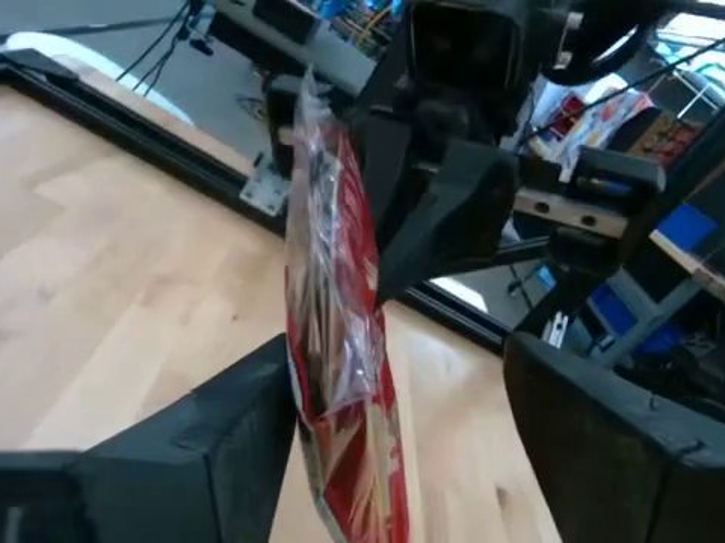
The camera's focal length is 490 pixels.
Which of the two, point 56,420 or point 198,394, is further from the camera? point 56,420
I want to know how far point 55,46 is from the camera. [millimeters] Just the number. 1190
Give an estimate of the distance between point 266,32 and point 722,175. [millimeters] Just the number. 3691
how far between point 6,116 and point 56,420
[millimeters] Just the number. 366
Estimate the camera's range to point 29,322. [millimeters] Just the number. 329
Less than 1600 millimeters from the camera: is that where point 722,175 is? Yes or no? No
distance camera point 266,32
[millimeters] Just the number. 866
